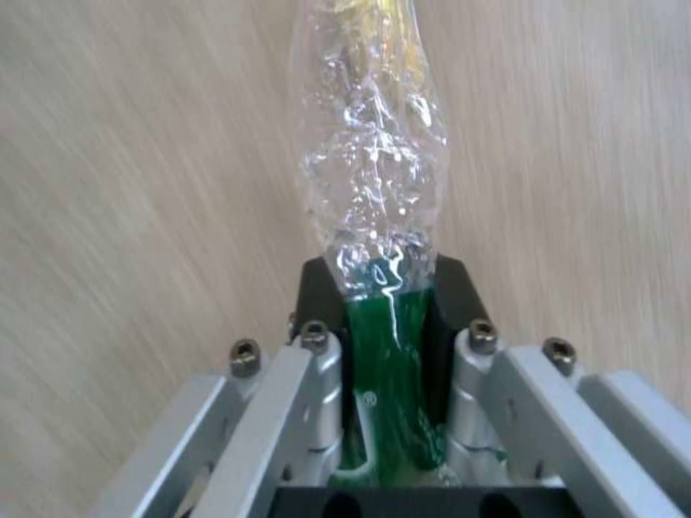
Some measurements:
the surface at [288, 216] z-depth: 21 centimeters
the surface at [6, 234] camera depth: 19 centimeters
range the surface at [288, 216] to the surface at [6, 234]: 15 centimeters
